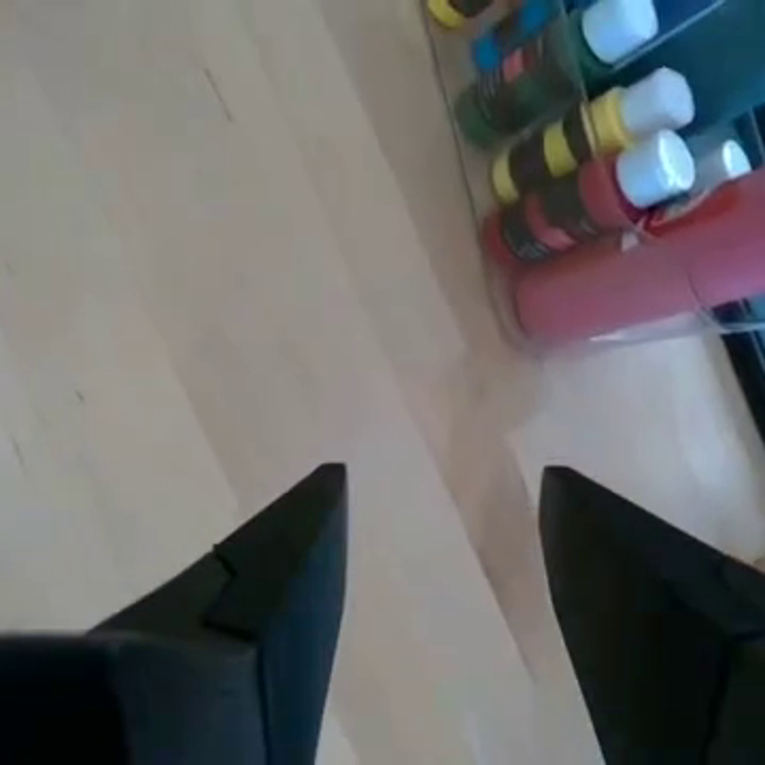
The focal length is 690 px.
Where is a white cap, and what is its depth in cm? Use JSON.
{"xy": [657, 171], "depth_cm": 28.7}
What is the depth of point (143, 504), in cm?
23.3
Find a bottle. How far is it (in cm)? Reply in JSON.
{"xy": [606, 124], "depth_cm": 31.6}
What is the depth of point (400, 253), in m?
0.326
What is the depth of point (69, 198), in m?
0.238
